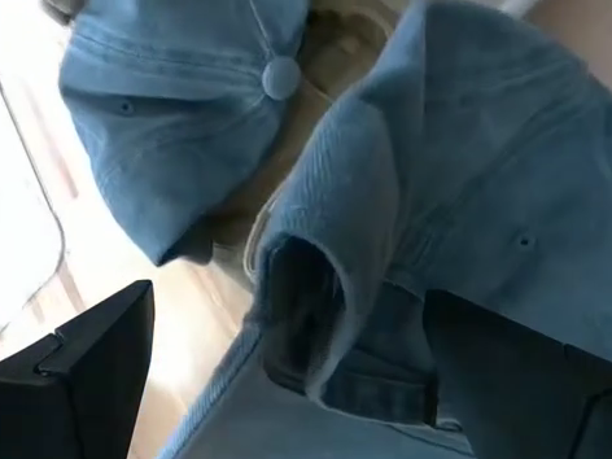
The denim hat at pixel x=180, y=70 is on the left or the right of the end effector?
left
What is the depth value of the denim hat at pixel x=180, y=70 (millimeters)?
196
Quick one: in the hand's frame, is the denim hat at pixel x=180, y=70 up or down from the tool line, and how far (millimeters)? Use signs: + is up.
62
